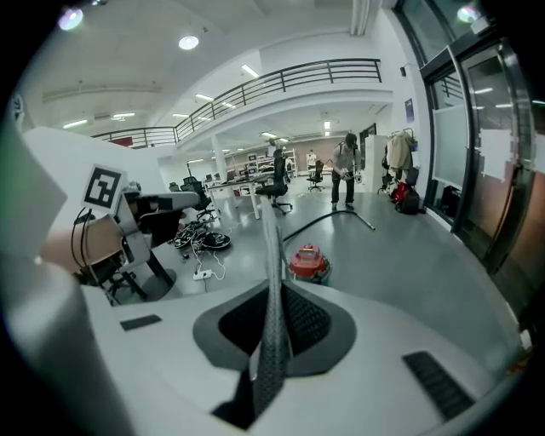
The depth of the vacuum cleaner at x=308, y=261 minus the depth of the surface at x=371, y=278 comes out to -0.20 metres.
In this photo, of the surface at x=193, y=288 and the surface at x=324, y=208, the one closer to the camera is the surface at x=193, y=288.
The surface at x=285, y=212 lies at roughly 2.50 metres from the camera.
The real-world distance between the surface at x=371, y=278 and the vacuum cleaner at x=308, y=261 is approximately 0.74 metres.
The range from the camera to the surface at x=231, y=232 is 2.13 metres.
